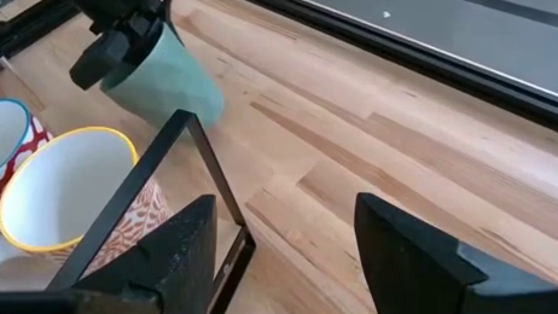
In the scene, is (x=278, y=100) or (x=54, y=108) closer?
(x=278, y=100)

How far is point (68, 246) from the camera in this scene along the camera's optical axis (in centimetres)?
19.5

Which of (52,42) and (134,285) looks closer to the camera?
(134,285)

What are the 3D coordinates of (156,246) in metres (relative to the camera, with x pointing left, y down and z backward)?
(0.022, 0.016, -0.071)

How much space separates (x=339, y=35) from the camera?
0.48m

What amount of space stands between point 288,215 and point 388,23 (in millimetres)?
1674

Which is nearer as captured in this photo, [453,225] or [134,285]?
[134,285]

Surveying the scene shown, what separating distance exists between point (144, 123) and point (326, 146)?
0.22 metres

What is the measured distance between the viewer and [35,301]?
3.4cm

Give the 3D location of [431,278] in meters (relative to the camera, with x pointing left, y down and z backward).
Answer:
(-0.027, 0.021, -0.072)

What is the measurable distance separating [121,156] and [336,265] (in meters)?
0.19

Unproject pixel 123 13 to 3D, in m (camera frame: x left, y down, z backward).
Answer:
(0.140, -0.129, -0.341)

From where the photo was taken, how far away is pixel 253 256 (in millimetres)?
340

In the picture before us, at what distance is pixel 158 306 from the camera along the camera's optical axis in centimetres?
5.5

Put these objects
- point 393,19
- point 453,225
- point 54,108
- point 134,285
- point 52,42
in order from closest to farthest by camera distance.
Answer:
point 134,285, point 453,225, point 54,108, point 52,42, point 393,19

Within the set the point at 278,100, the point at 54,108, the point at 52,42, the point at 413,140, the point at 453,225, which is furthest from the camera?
the point at 52,42

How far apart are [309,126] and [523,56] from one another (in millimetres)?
1524

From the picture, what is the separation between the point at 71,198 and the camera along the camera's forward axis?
0.22 m

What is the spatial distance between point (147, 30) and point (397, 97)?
25.9cm

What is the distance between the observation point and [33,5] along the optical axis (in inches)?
25.09

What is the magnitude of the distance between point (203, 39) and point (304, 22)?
0.14 meters

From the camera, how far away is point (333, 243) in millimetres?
336

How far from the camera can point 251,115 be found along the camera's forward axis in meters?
0.43
